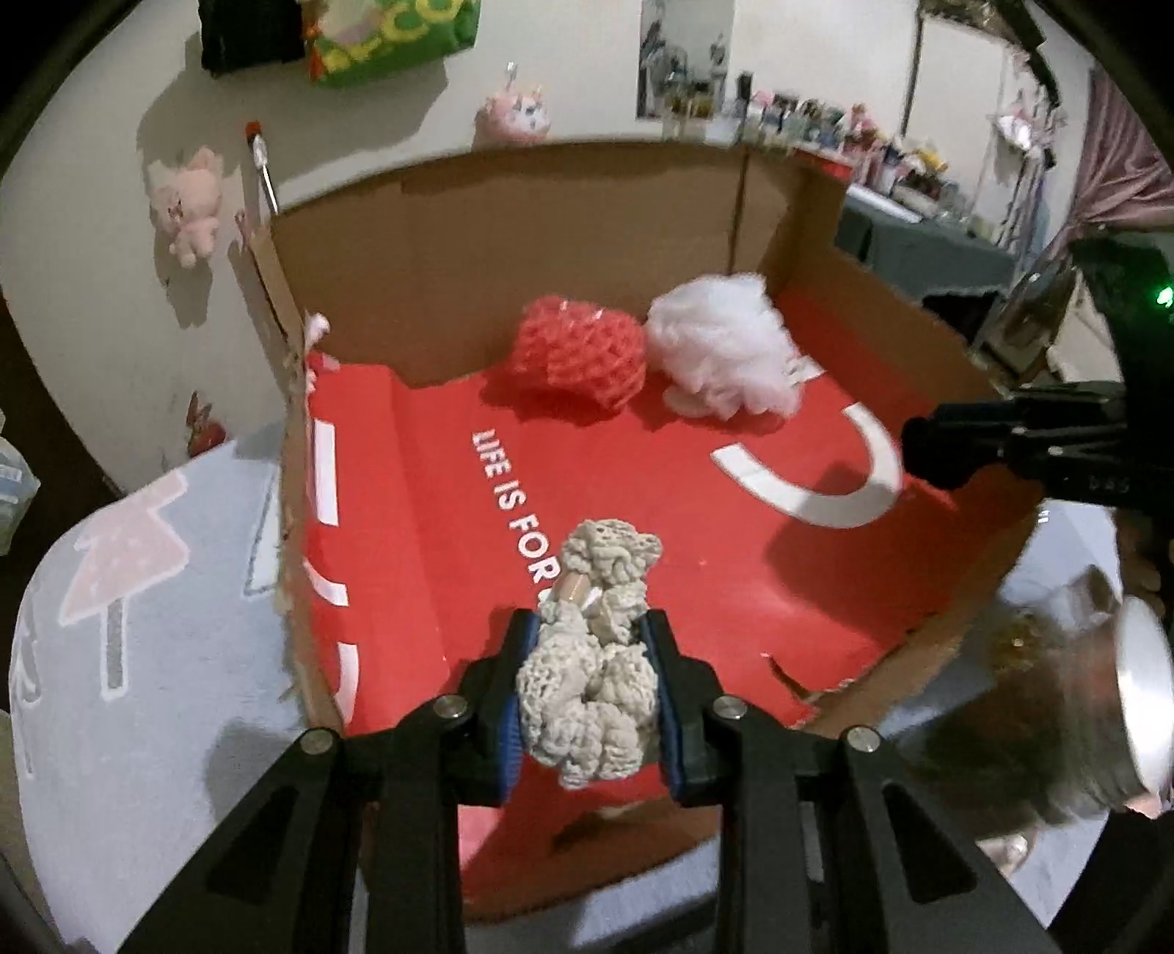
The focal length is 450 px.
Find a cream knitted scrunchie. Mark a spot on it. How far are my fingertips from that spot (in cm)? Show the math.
Where the fingertips would meet: at (587, 626), depth ≈ 13.1 cm
Cream knitted scrunchie: at (585, 684), depth ≈ 9.2 cm
Ahead = object depth - fingertip depth = 9.2 - 13.1 = -3.9 cm
Right of the fingertips ≈ 0.0 cm
Down from the fingertips ≈ 0.3 cm
Distance = √(ahead² + right² + down²) = √((-3.9)² + 0.0² + 0.3²) = 3.9 cm
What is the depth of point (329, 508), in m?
0.16
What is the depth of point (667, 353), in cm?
22.5
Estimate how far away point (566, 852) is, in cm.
11.2
